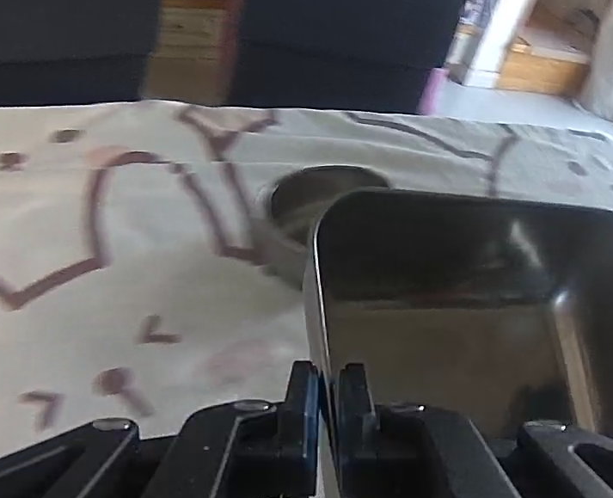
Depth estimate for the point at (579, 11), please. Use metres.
2.804 m

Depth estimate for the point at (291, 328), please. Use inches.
16.3 in

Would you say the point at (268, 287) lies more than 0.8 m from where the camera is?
nope

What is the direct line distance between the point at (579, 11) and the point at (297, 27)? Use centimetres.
238.4 cm

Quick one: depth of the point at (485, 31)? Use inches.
92.1 in

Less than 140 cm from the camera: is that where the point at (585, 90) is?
nope

